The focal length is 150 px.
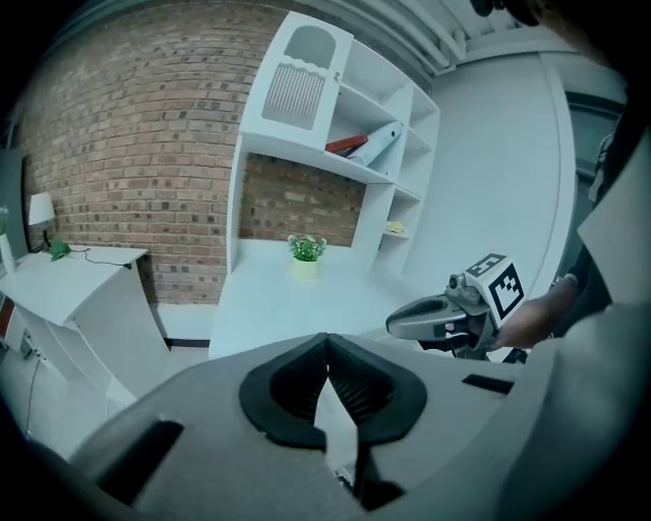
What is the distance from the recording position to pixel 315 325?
16.42 inches

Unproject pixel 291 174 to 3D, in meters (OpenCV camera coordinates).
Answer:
(-0.188, -0.459, 0.775)

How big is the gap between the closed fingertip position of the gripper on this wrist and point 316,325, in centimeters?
33.9

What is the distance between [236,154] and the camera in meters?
0.407

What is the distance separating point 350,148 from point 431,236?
2.858 feet

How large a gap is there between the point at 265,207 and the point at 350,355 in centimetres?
86.0

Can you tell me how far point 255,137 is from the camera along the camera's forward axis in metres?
0.425

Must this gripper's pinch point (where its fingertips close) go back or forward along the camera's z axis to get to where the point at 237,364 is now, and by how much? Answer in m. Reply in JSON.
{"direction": "back", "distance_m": 0.053}

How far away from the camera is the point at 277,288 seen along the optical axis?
0.543 m

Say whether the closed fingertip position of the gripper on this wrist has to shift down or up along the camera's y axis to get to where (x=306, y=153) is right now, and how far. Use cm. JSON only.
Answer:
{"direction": "up", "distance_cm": 47.1}

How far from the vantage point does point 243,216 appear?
76.0 centimetres

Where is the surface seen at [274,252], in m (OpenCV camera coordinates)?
(-0.280, -0.028, 0.813)

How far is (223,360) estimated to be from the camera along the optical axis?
0.191 feet

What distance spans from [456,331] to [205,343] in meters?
1.357

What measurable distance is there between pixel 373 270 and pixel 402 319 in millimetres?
791

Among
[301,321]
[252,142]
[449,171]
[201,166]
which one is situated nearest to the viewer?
[301,321]

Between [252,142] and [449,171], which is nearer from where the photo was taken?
[252,142]

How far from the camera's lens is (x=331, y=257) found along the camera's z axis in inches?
37.76

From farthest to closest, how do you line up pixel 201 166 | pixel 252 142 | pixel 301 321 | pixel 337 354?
pixel 201 166
pixel 252 142
pixel 301 321
pixel 337 354

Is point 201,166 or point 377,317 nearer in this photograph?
point 377,317

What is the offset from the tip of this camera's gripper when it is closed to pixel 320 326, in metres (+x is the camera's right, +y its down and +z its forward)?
(-0.022, 0.141, 0.307)

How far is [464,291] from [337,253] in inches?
32.70

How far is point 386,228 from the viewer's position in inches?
32.60

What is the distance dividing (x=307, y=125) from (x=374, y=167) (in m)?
0.474

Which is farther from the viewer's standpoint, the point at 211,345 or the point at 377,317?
the point at 377,317

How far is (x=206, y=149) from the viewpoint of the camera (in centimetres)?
55.1

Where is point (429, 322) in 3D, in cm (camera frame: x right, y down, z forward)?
(12.8, 7.9, 16.0)
